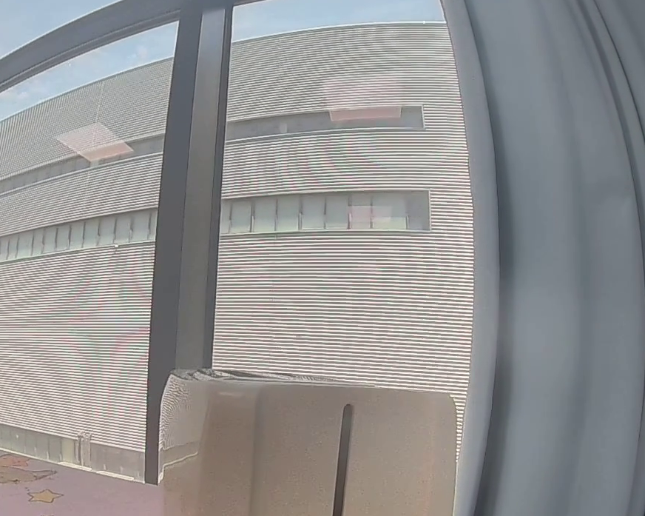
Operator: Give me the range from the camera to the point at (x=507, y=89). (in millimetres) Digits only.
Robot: 566
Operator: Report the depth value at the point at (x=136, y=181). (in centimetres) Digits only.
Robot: 82.3
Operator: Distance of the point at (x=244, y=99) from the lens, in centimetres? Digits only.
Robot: 83.1
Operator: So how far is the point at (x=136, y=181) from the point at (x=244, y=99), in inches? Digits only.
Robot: 11.7
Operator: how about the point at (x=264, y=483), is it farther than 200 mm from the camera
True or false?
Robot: false
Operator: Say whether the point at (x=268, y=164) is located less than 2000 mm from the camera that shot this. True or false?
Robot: true
